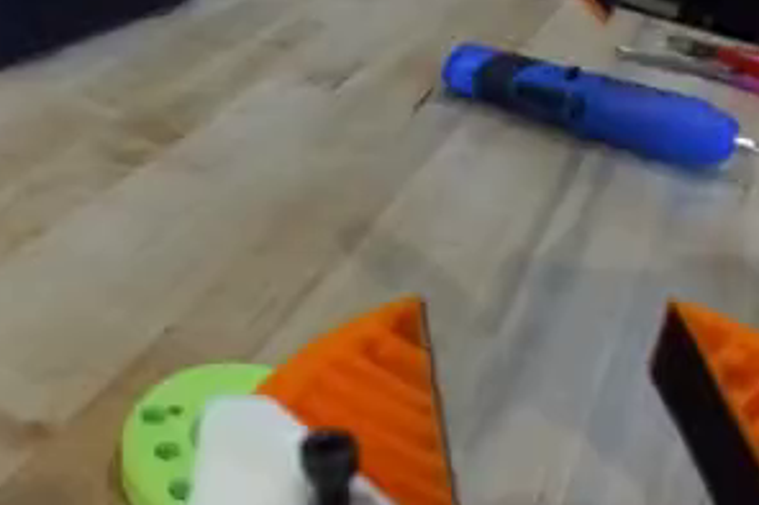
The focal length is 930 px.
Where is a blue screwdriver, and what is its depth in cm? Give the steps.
Pixel: (673, 129)
Opposite edges: (597, 140), (612, 78)
Size in the image = sqrt((612 - 597)^2 + (140 - 78)^2) = 64 px
Physical size ≈ 4.4 cm
Distance from the camera = focal length * physical size / size in the image = 930 * 4.4 / 64 = 63.9 cm
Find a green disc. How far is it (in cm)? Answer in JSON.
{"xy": [160, 429], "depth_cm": 35.4}
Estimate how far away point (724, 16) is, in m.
1.692
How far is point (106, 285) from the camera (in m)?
0.452
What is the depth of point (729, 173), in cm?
65.1
